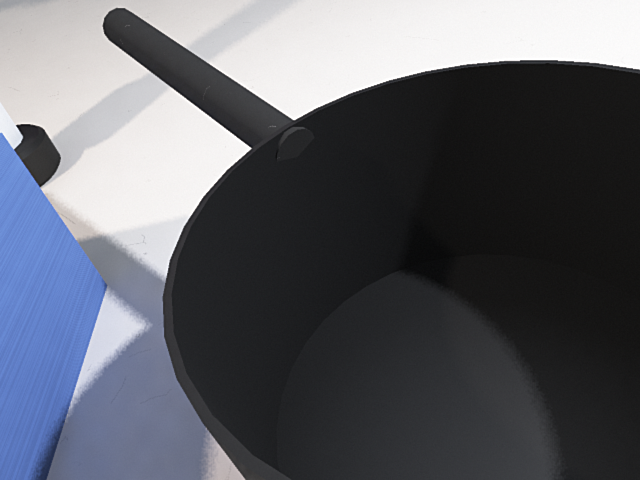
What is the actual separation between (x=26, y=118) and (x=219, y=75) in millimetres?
461

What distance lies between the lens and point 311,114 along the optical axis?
24.5cm

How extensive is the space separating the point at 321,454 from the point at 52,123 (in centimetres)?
51.3

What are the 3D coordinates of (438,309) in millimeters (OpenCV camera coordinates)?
(62, 36, 292)

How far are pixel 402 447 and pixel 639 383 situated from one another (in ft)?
0.340

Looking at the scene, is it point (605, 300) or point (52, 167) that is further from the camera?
point (52, 167)

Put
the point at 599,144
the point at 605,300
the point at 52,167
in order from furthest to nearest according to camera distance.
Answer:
1. the point at 52,167
2. the point at 605,300
3. the point at 599,144

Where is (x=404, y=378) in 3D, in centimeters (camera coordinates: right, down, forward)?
(4.0, 6.5, 26.6)

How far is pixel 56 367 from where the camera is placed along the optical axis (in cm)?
30.2

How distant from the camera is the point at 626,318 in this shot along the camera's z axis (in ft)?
0.860

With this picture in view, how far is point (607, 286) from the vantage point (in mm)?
278

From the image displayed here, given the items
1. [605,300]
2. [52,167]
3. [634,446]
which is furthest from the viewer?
[52,167]

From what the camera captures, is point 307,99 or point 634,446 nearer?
point 634,446

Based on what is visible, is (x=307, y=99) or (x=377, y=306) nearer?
(x=377, y=306)

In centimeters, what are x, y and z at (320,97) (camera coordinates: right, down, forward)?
(0.0, -12.9, 50.8)

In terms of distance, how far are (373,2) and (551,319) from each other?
50.0 cm

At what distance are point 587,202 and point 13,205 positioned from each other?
0.944 feet

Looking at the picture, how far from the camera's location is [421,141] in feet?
0.885

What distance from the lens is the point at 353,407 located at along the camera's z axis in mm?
260

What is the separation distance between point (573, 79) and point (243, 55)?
46.1cm

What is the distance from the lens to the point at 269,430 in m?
0.249

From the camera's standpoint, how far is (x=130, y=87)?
63.3 centimetres

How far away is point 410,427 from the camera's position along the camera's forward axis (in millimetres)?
246
